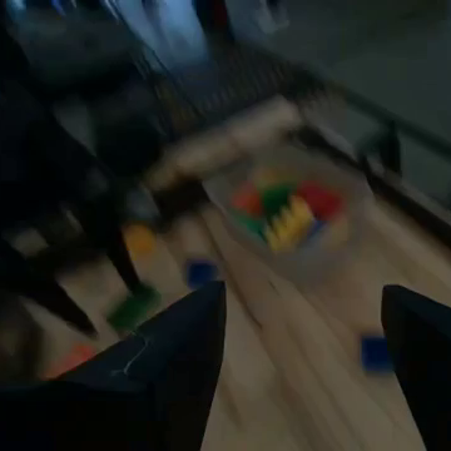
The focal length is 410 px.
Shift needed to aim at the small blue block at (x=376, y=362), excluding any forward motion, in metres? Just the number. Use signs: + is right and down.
(0.092, 0.204)

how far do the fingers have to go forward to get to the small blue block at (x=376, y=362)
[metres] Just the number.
0.228

